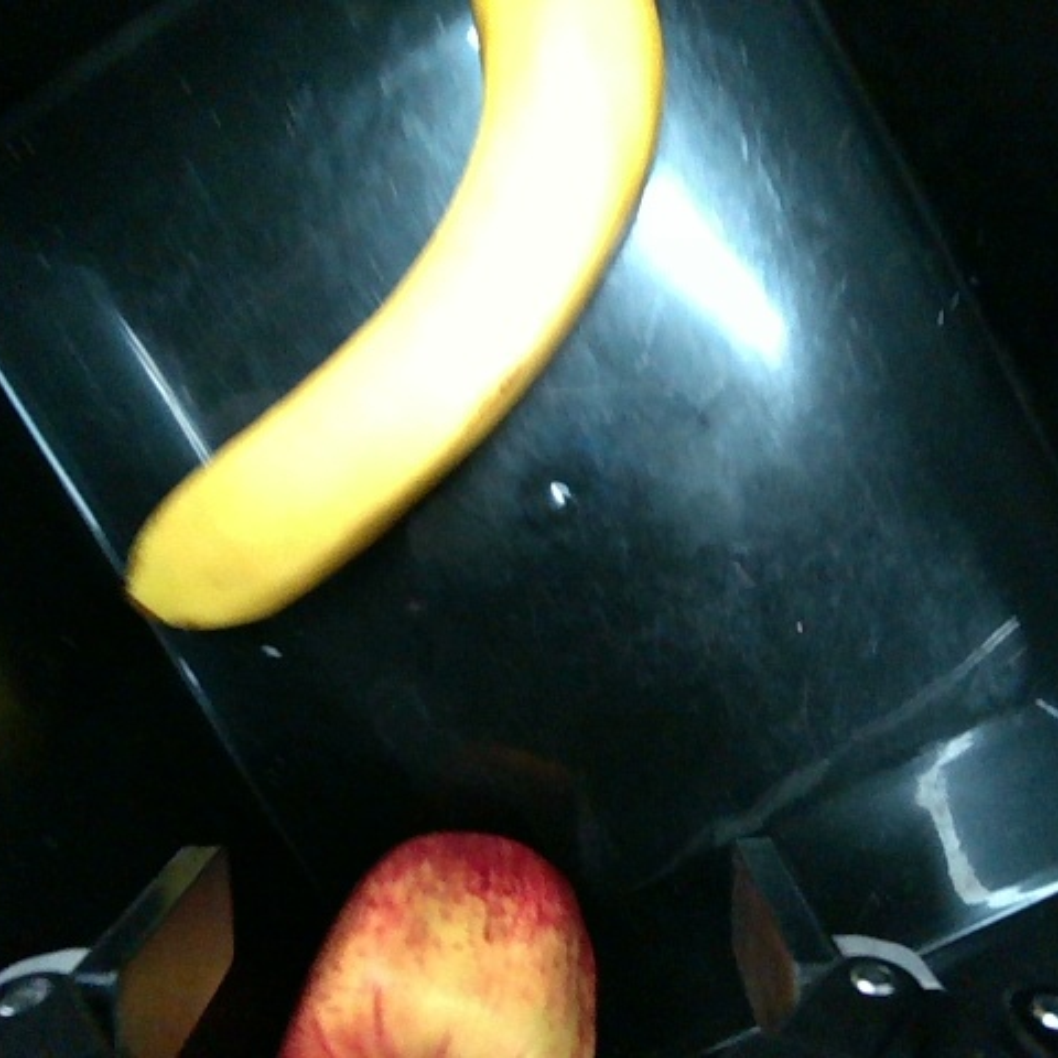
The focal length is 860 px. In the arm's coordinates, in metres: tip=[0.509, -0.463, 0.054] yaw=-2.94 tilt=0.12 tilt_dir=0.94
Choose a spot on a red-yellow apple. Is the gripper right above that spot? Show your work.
Red-yellow apple: pixel (457, 953)
Spot straight below the gripper: (520, 738)
Error right in the image: about -0.009 m
Error up in the image: about -0.028 m
Image right, in the arm's axes = (cos(yaw), sin(yaw)) = (cos(-2.94), sin(-2.94)) = (-0.980, -0.200)
Image up, in the arm's axes = (-sin(yaw), cos(yaw)) = (0.200, -0.980)
Move = error right * image right + error up * image up = -0.009 * (-0.980, -0.200) + (-0.028) * (0.200, -0.980) = (0.003, 0.029) m
Target = tip + move = (0.509, -0.463) + (0.003, 0.029) = (0.512, -0.434) m
Length of the move = sqrt(0.003^2 + 0.029^2) = 0.029 m
Lined up (within 0.02 m)? 0.029 >= 0.02, so no
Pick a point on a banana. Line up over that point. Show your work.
Banana: pixel (320, 474)
Spot straight below the gripper: (520, 738)
Error right in the image: about -0.038 m
Error up in the image: about 0.073 m
Image right, in the arm's axes = (cos(yaw), sin(yaw)) = (cos(-2.94), sin(-2.94)) = (-0.980, -0.200)
Image up, in the arm's axes = (-sin(yaw), cos(yaw)) = (0.200, -0.980)
Move = error right * image right + error up * image up = -0.038 * (-0.980, -0.200) + 0.073 * (0.200, -0.980) = (0.052, -0.064) m
Target = tip + move = (0.509, -0.463) + (0.052, -0.064) = (0.561, -0.527) m
Length of the move = sqrt(0.052^2 + (-0.064)^2) = 0.082 m
Lined up before the move (within 0.02 m)? 0.082 >= 0.02, so no
